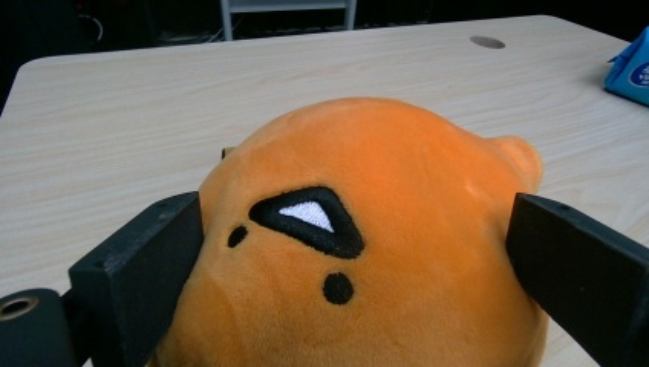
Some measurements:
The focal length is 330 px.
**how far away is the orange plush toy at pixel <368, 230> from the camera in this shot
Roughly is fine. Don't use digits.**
Seventy-nine millimetres

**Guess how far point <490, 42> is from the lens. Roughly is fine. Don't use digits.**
Four hundred seventy-two millimetres

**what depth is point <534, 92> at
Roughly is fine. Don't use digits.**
Three hundred sixty-three millimetres

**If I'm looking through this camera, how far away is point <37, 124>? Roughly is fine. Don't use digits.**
Two hundred fifty-three millimetres

